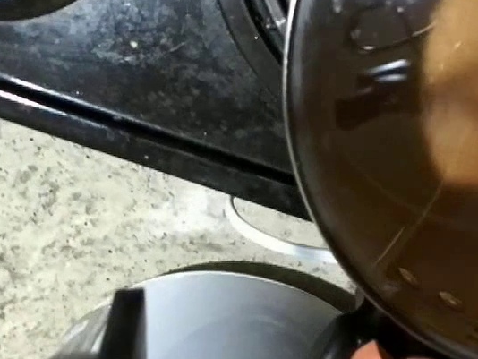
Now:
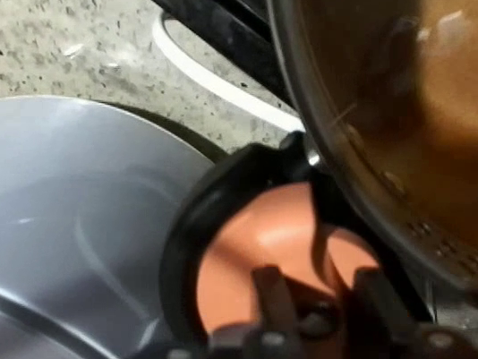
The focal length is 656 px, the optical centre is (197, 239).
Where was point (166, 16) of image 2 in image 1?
[233, 198]
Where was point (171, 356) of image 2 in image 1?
on the gripper
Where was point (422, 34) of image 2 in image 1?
[434, 161]
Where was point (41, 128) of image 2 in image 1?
[165, 310]
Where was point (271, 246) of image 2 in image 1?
out of view
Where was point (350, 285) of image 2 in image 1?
out of view
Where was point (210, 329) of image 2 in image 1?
out of view
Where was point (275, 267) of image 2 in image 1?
out of view
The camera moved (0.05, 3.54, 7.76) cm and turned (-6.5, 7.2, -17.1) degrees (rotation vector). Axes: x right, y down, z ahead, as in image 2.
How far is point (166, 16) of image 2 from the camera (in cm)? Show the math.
Match in image 1: (233, 198)
Lens distortion: small
With the camera's turn undone = (233, 198) rotated by (6.5, -7.2, 17.1) degrees = (173, 124)
Disparity in y = 124 - 16 = 108 px
Pixels from centre = 124 - 239 = -115 px
Depth = (focal length * move down - pixels from centre * move ahead) / disparity = (656 * 3.54 - (-115) * 7.76) / 108 = (2322.24 - (-892.4)) / 108 = 3214.64 / 108 = 29.8 cm
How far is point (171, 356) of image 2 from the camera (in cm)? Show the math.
Match in image 1: it moves with the camera, so can't triangulate
Depth by eye ≈ 11.9 cm
